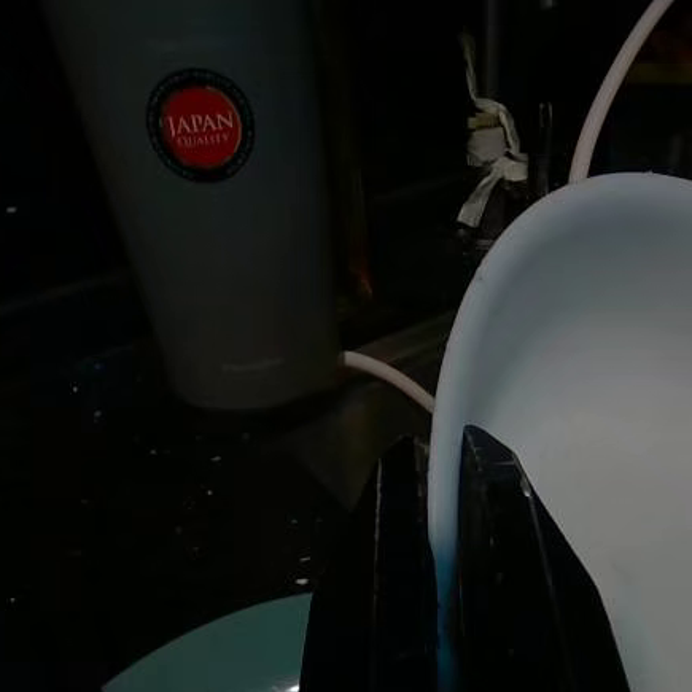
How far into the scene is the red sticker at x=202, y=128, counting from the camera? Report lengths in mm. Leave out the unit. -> 292
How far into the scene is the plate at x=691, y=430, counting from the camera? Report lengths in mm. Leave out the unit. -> 150
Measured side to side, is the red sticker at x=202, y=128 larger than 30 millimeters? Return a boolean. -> true
